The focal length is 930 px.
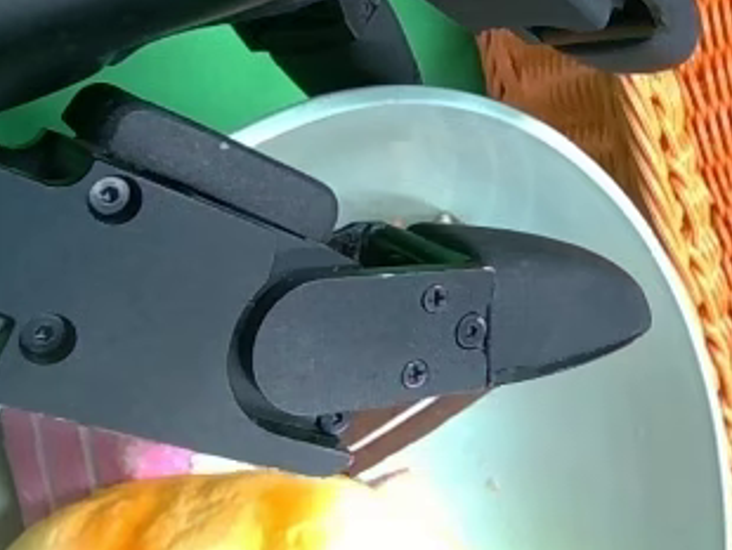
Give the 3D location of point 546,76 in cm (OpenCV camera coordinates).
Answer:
(6.1, -6.7, 30.4)

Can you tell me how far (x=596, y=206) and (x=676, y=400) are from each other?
0.067m

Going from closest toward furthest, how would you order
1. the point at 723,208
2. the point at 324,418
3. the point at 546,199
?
the point at 324,418 → the point at 546,199 → the point at 723,208

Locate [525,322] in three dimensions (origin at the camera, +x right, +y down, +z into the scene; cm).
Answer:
(2.2, 0.6, 12.6)

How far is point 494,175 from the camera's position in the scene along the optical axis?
0.712 feet

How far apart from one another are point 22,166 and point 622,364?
0.203 m

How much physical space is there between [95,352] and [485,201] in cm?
14.1

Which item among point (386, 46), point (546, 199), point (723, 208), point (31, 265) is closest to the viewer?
point (31, 265)

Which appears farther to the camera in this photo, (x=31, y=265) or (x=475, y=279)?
(x=475, y=279)

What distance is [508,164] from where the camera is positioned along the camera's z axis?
0.214m

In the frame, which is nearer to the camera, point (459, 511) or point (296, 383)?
point (296, 383)

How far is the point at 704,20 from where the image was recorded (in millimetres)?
403

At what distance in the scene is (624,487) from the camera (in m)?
0.273

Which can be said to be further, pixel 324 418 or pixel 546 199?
pixel 546 199

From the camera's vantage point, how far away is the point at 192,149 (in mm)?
100

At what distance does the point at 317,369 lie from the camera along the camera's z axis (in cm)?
10.8

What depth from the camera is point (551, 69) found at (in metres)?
0.300

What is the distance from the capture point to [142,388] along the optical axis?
0.099m

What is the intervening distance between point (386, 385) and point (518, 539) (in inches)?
7.49

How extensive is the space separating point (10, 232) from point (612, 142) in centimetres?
22.0

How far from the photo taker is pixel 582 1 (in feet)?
0.480

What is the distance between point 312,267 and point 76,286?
0.025m

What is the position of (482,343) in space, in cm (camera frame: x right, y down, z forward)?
(1.5, 0.9, 12.1)
